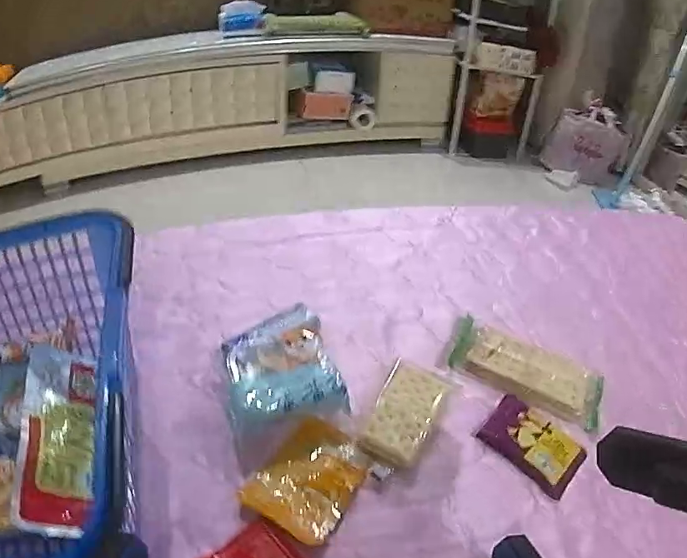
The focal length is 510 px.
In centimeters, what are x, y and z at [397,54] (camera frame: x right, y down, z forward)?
(18.3, -76.9, 160.8)

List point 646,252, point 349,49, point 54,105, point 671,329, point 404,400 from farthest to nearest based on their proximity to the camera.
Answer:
point 349,49 > point 54,105 > point 646,252 > point 671,329 > point 404,400

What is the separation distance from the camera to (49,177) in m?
1.483

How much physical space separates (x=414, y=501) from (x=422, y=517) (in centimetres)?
1.2

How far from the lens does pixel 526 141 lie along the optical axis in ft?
6.226

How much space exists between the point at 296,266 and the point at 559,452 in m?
0.292

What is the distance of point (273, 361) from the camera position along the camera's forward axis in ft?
1.147

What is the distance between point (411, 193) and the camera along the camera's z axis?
1582mm

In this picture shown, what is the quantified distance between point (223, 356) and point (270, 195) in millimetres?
1179

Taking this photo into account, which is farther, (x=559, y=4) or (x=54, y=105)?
(x=559, y=4)

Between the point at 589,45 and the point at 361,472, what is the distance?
6.316 ft

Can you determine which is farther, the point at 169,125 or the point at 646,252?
the point at 169,125

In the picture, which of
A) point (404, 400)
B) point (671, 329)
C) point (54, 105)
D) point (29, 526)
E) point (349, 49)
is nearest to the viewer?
point (29, 526)

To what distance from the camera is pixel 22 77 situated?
4.403 ft

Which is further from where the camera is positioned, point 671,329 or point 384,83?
point 384,83

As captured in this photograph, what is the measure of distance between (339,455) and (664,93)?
77.33 inches

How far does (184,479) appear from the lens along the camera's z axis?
11.99 inches

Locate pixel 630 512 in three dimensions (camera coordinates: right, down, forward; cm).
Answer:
(21.6, 15.7, 30.4)

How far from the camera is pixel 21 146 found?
54.60 inches

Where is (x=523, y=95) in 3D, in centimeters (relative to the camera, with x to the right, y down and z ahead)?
(66.2, -71.8, 175.8)

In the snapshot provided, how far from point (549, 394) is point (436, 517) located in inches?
5.59

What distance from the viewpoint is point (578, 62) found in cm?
167.5

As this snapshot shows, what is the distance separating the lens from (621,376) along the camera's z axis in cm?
41.3
